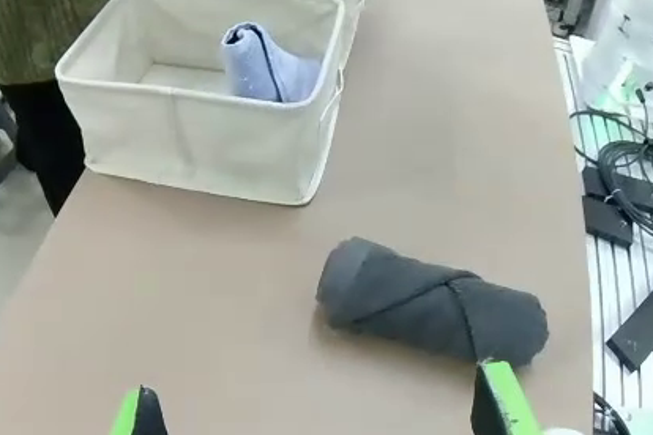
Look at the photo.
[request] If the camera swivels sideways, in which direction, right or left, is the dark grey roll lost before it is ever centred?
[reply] left
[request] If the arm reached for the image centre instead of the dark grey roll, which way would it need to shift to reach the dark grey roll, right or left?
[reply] right
